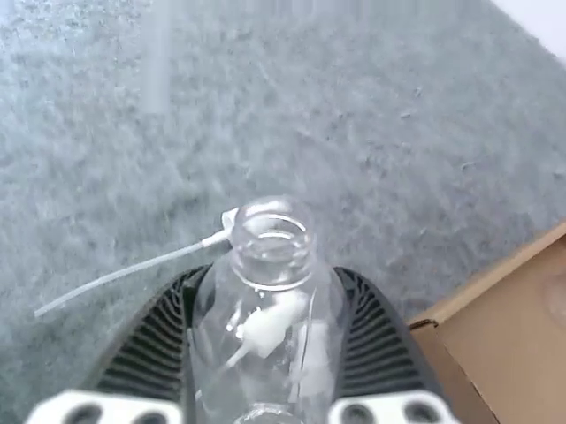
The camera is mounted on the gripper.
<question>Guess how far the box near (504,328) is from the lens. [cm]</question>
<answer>Roughly 25.0 centimeters.</answer>
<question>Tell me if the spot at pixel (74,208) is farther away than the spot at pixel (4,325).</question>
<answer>Yes</answer>
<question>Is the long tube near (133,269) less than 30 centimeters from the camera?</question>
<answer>Yes</answer>
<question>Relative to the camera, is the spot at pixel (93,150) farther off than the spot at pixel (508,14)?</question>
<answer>No</answer>
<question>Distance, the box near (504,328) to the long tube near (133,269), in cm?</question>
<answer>~22.8 centimeters</answer>
